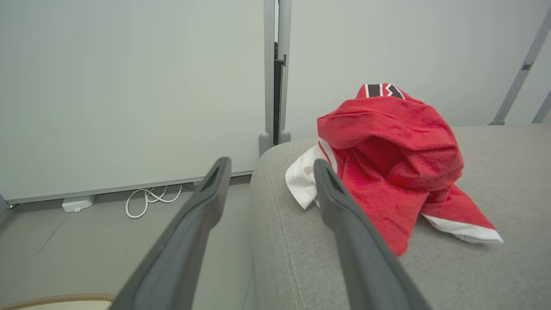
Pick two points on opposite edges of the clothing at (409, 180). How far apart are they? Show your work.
Physical size ≈ 22.6 cm
Edges: (318, 129), (496, 230)
Apparent size = sqrt((496 - 318)^2 + (230 - 129)^2) = 205 px
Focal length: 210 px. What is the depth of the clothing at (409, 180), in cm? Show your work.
Depth = focal length * physical size / apparent size = 210 * 22.6 / 205 = 23.2 cm
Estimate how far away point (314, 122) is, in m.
0.783
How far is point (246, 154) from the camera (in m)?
0.795
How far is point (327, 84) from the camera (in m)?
0.712
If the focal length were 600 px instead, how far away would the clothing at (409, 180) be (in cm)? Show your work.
Depth = focal length * physical size / apparent size = 600 * 22.6 / 205 = 66.1 cm
